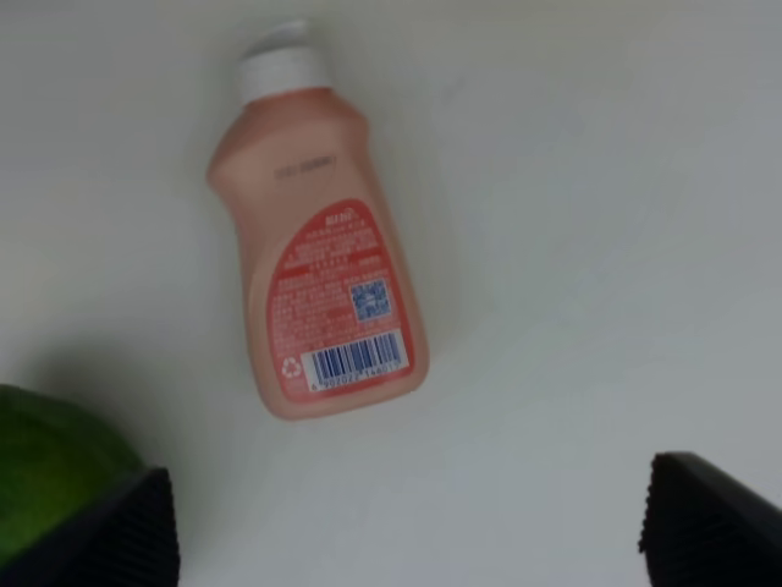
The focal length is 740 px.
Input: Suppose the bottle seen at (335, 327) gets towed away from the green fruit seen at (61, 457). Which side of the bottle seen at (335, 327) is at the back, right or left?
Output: left
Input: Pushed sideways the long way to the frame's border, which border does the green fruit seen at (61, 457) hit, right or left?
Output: right
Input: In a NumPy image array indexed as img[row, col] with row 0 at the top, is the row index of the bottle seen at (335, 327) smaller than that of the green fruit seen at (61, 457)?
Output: yes
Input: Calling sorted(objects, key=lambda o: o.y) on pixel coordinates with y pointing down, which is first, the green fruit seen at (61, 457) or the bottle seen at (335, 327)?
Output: the bottle
